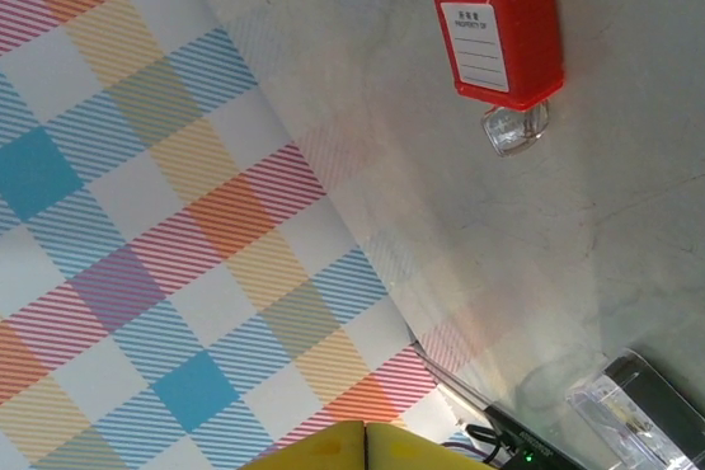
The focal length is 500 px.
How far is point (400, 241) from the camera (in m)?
0.478
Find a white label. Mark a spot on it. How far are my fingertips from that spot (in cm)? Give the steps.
Where the fingertips would meet: pixel (365, 449), depth ≈ 9.3 cm
White label: pixel (471, 23), depth ≈ 16.7 cm
Forward = object depth - fingertip depth = 16.7 - 9.3 = 7.4 cm
Right of the fingertips ≈ 3.7 cm
Down from the fingertips ≈ -11.5 cm
Total distance = √(forward² + right² + down²) = √(7.4² + 3.7² + (-11.5)²) = 14.2 cm
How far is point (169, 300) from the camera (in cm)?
66.9
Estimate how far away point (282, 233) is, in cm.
69.7
